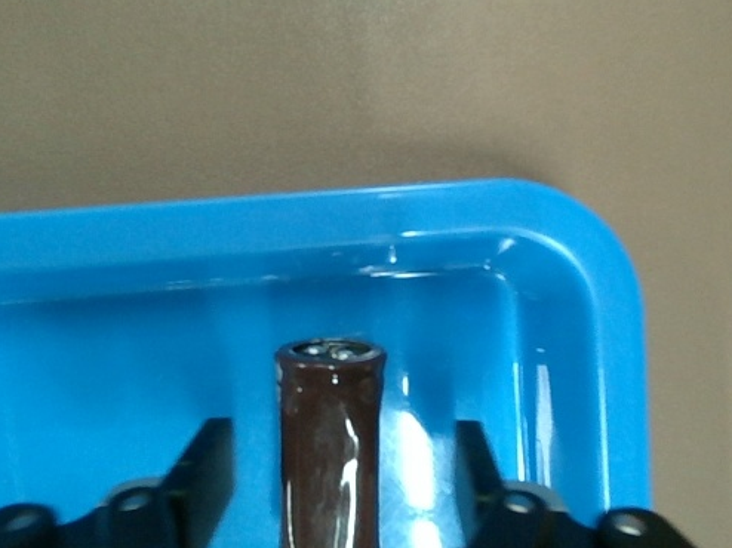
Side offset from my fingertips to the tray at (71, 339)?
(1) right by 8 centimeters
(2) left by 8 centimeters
(2)
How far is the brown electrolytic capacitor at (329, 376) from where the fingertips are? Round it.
4 centimeters.
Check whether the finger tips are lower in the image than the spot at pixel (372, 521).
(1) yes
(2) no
(2)
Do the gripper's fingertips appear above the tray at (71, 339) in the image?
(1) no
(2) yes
(1)
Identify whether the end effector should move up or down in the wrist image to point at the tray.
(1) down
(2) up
(2)
